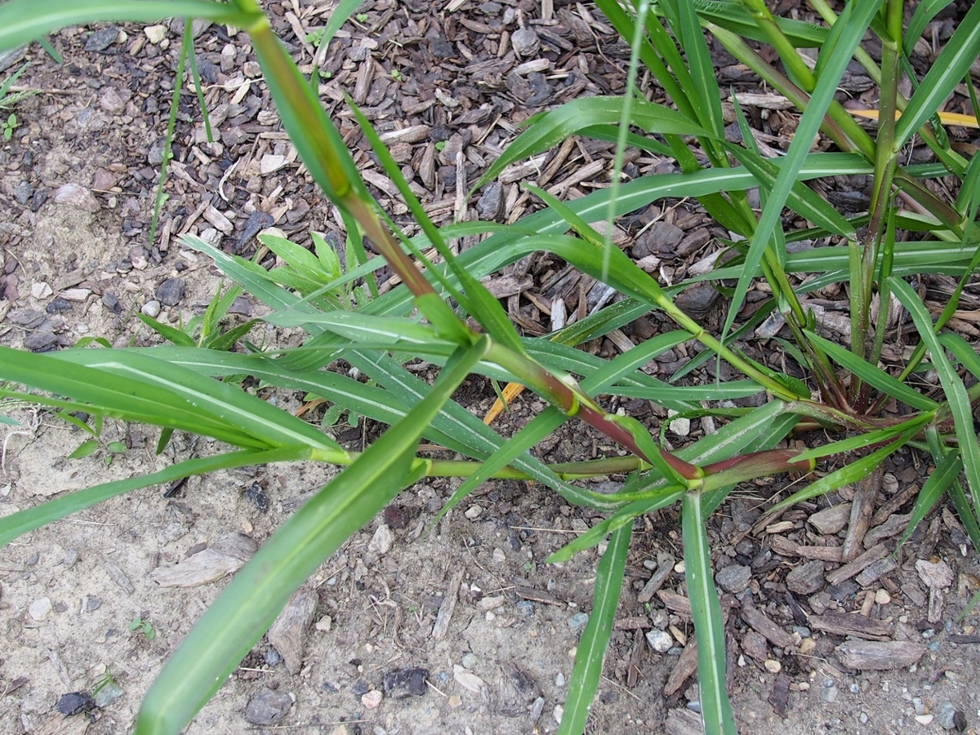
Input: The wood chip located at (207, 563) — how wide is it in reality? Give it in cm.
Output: about 1.7 centimetres
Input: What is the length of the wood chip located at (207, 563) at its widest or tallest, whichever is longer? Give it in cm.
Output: about 5.4 centimetres
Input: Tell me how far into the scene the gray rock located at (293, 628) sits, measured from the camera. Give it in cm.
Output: about 49.4 centimetres
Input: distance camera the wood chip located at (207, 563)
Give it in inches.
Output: about 20.3 inches
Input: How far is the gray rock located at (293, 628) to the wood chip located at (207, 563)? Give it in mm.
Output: about 59 millimetres
